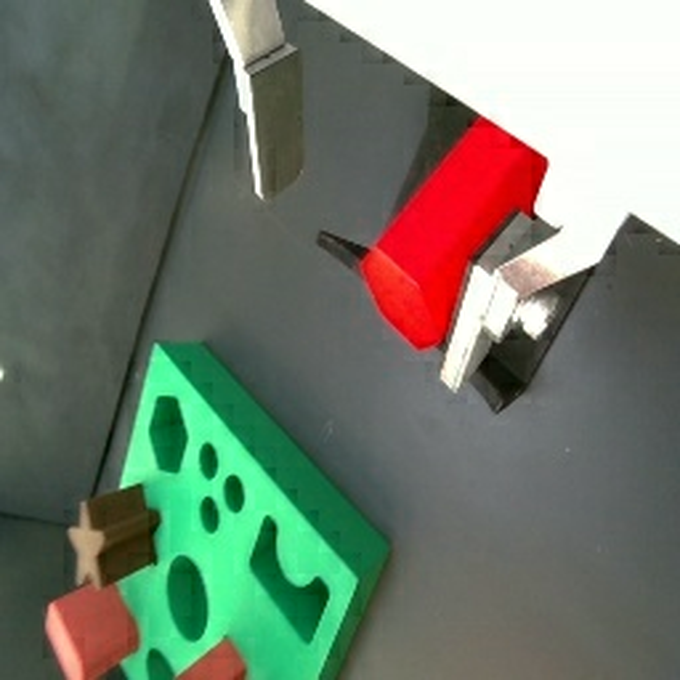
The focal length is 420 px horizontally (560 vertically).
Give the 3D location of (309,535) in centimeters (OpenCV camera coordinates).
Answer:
(-1.5, 9.5, 27.3)

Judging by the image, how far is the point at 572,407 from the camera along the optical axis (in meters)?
0.234

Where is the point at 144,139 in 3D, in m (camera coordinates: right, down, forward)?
(-0.174, -0.142, 0.385)

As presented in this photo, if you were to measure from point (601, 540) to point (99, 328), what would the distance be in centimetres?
45.7

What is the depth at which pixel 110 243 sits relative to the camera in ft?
1.347

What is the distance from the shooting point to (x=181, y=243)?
0.417 m

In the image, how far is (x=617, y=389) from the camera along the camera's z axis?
0.731 feet

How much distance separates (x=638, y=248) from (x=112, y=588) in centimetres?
46.1

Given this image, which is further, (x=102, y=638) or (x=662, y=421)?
(x=102, y=638)

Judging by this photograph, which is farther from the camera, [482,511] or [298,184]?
[298,184]

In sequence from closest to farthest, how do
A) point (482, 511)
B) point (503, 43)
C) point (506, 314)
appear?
point (503, 43), point (506, 314), point (482, 511)

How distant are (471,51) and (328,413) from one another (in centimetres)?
26.3

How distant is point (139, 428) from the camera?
374mm

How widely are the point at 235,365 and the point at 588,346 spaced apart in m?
0.275

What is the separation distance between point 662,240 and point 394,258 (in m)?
0.146

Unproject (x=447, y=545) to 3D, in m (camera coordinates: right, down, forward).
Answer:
(0.076, 0.101, 0.274)

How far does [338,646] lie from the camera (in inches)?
11.11

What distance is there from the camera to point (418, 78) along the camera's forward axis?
0.283 m

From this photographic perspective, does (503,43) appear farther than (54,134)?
No

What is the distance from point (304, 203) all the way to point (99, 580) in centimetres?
27.4

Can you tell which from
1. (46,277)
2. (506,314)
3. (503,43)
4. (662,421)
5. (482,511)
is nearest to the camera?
(503,43)

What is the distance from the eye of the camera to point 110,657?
1.167 ft

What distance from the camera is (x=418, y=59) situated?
0.279ft
